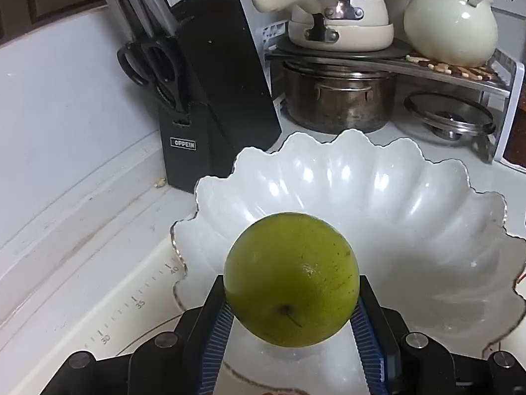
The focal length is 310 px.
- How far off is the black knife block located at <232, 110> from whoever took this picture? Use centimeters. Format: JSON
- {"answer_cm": 33.6}
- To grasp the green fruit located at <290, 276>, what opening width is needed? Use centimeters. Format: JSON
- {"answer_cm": 4.4}
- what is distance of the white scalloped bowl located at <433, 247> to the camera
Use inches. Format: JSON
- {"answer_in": 10.8}
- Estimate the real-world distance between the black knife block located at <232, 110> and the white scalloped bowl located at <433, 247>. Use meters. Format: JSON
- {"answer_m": 0.263}
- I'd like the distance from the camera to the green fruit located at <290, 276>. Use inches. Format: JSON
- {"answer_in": 3.5}
